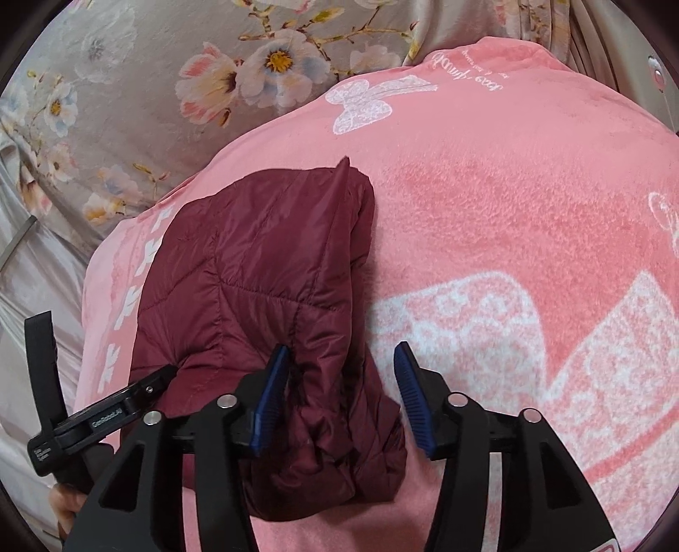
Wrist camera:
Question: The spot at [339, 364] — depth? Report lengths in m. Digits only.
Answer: 0.121

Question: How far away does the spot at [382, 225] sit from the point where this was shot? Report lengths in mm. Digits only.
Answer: 211

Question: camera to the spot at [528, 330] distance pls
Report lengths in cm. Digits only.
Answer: 11.6

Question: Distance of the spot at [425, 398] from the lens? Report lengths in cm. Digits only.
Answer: 7.8

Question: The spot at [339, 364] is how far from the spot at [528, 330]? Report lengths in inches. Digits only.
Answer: 4.1

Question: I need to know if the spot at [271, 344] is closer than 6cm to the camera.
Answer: no

